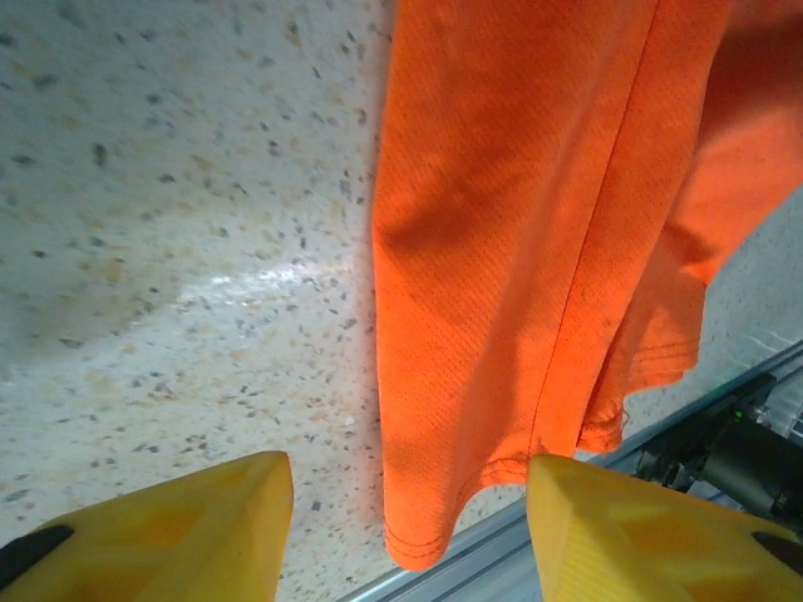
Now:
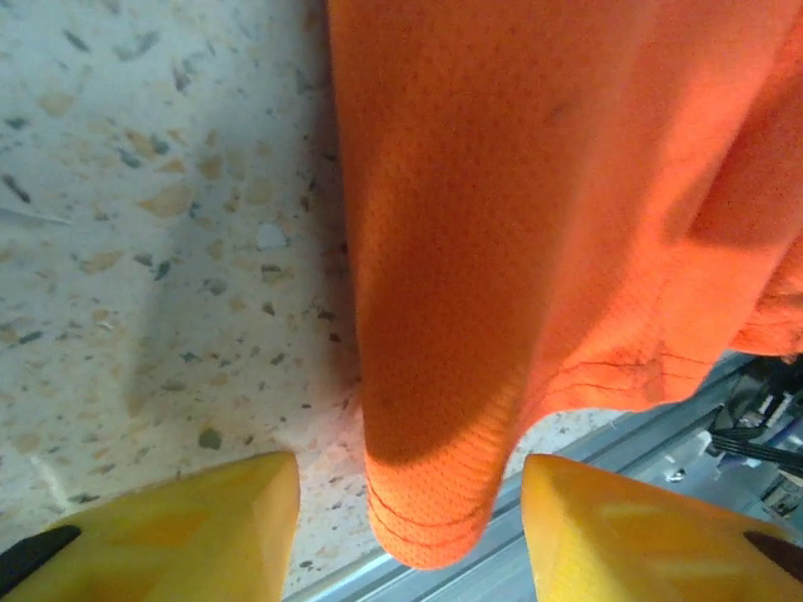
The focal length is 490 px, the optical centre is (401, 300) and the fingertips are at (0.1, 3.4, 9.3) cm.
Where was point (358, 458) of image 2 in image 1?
[379, 514]
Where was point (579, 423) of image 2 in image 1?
[511, 491]
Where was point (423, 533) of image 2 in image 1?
[412, 550]
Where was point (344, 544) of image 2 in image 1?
[370, 567]
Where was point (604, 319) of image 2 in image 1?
[504, 438]
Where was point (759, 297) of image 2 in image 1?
[587, 423]
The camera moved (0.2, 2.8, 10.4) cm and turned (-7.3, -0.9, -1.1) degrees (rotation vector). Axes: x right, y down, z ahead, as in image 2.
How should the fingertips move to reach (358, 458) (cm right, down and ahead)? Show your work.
In image 1: (379, 514)
Lens distortion: small
Corrected for the turn = (379, 514) rotated by (7.3, 0.9, 1.1) degrees = (384, 443)
Disparity in x = 384 - 358 = 26 px
Pixels from centre = 384 - 401 = -17 px
Depth = (focal length * move right - pixels from centre * move ahead) / disparity = (490 * 0.2 - (-17) * 10.4) / 26 = (98 - (-176.8)) / 26 = 274.8 / 26 = 10.6 cm
Right of the camera = (x - centre x) * depth / focal length = (358 - 401) * 10.6 / 490 = -0.9 cm
Down from the camera = (y - centre y) * depth / focal length = (458 - 300) * 10.6 / 490 = 3.4 cm
From the fingertips = (right, down, depth) - fingertips = (-0.9, 3.4, 10.6) - (0.1, 3.4, 9.3) = (-1.0, 0.0, 1.3) cm
Between the fingers? maybe
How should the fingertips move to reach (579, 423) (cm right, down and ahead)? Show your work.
In image 1: (511, 491)
Lens distortion: small
Corrected for the turn = (511, 491) rotated by (7.3, 0.9, 1.1) degrees = (512, 425)
Disparity in x = 512 - 579 = -67 px
Pixels from centre = 512 - 401 = 111 px
Depth = (focal length * move right - pixels from centre * move ahead) / disparity = (490 * 0.2 - 111 * 10.4) / (-67) = (98 - 1154.4) / (-67) = -1056.4 / (-67) = 15.8 cm
Right of the camera = (x - centre x) * depth / focal length = (579 - 401) * 15.8 / 490 = 5.7 cm
Down from the camera = (y - centre y) * depth / focal length = (423 - 300) * 15.8 / 490 = 4.0 cm
From the fingertips = (right, down, depth) - fingertips = (5.7, 4.0, 15.8) - (0.1, 3.4, 9.3) = (5.6, 0.6, 6.5) cm
Between the fingers? no
